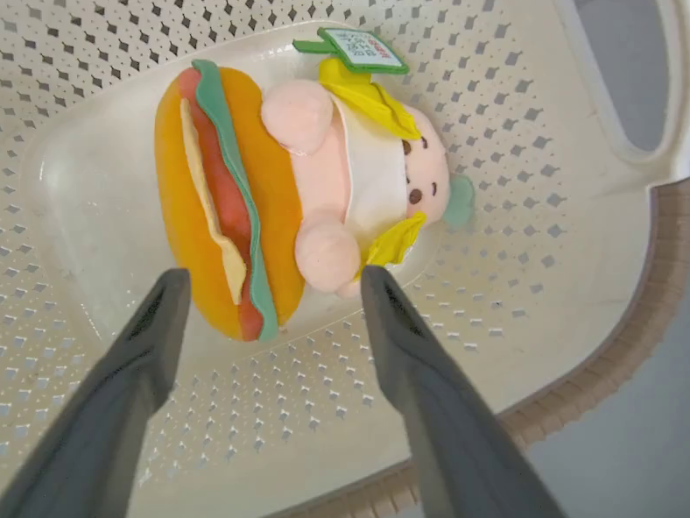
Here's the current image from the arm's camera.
- Say whether the surface at (609, 443) sits closer to the lens than the plush laundry at (286, 189) does.
- No.
- how far away is the surface at (39, 61) from the camera in this shot
- Roughly 203 millimeters.
- the depth at the surface at (263, 406)?
- The depth is 209 millimeters.
- In this image, is the surface at (589, 87) over 260 millimeters away from the camera?
- No.
- How far is the surface at (263, 406) located from the plush laundry at (286, 189)?
- About 107 millimeters.
- Estimate how far the surface at (485, 309) lies from the surface at (609, 443) in the physical scene.
- Approximately 202 millimeters.
